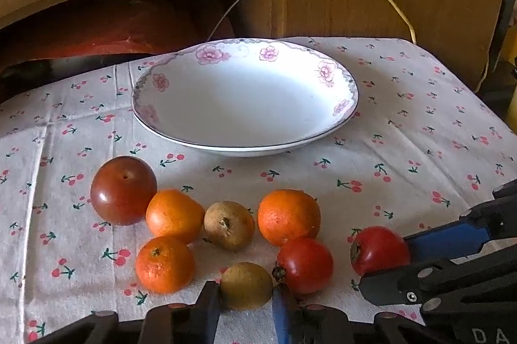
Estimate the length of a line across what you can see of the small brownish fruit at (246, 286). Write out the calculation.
Real size ≈ 2.3 cm
Opposite edges: (244, 261), (249, 310)
Size in pixels = √((249 - 244)² + (310 - 261)²) = 49 px
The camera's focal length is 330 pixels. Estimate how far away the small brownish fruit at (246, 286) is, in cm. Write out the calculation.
Depth = focal length × real size / size in pixels = 330 × 2.3 / 49 = 15.5 cm
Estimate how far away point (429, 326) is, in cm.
9.2
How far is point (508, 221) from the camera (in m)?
0.123
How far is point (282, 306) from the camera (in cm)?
12.2
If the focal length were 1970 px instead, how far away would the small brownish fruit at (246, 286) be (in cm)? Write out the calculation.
Depth = focal length × real size / size in pixels = 1970 × 2.3 / 49 = 92.5 cm
